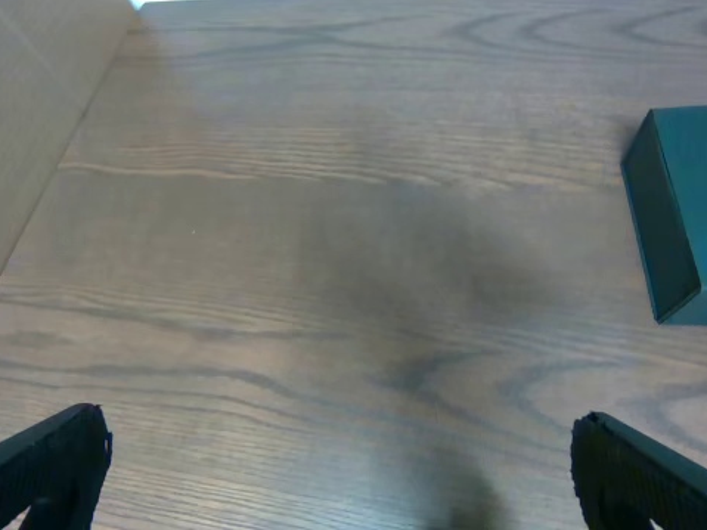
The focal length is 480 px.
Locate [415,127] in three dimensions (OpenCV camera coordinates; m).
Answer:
(0.074, -0.164, 0.575)

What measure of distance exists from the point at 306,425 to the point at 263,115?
0.396m

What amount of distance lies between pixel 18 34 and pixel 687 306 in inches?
30.06

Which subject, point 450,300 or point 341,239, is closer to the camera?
point 450,300

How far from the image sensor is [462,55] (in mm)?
617

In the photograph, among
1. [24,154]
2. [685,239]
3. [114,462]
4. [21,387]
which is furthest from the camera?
[24,154]

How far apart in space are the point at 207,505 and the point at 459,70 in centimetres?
56.1

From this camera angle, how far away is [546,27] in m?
0.617

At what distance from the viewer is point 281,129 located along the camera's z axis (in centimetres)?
60.7

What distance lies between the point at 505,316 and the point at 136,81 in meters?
0.609

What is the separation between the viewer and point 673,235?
39.9 cm

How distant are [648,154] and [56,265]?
645 millimetres

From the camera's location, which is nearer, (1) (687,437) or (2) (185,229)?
(1) (687,437)

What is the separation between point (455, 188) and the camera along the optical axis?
0.528 m

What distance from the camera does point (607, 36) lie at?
0.595 meters

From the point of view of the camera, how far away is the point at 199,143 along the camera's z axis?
61.6 cm

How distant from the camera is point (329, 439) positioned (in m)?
0.430

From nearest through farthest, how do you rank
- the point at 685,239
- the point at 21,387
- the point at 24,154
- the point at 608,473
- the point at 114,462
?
the point at 608,473 < the point at 685,239 < the point at 114,462 < the point at 21,387 < the point at 24,154

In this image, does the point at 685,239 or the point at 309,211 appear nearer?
the point at 685,239

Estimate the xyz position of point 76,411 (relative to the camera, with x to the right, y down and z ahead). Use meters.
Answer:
(-0.051, 0.027, 0.085)

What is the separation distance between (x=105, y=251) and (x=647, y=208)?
580 millimetres

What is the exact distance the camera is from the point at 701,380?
407mm

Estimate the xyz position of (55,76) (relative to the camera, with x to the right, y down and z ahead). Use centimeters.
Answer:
(-39.8, -25.2, 62.3)
